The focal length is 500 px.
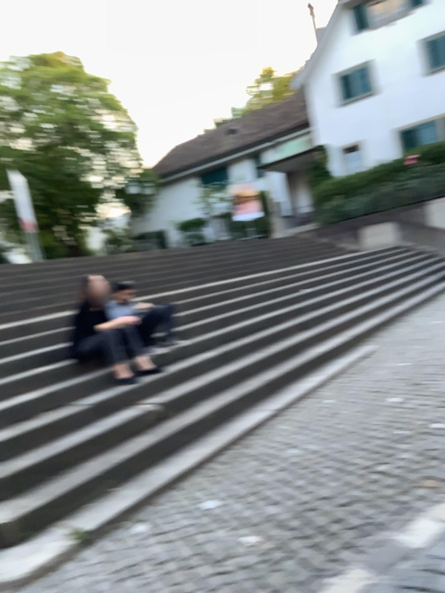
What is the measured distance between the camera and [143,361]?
5.00 m

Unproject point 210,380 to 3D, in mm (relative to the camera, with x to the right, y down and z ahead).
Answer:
(-105, 898, 4984)

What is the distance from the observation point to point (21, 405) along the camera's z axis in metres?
4.05

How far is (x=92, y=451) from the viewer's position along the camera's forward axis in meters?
3.61

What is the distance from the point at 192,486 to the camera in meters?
3.29

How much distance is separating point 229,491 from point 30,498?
1.21 metres

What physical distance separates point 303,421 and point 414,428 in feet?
3.02

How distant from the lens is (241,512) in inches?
112

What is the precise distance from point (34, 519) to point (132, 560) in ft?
2.34

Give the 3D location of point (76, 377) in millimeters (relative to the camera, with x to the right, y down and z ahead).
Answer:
(-1349, 815, 4645)

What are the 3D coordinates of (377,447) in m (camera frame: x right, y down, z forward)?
(1.07, 1.07, 3.40)

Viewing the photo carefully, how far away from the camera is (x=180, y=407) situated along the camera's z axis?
14.8ft

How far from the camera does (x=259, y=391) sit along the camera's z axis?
16.1ft

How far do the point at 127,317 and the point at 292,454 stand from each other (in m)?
2.16

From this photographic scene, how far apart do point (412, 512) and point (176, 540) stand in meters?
1.25

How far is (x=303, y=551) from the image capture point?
2383mm

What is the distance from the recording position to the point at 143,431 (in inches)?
158
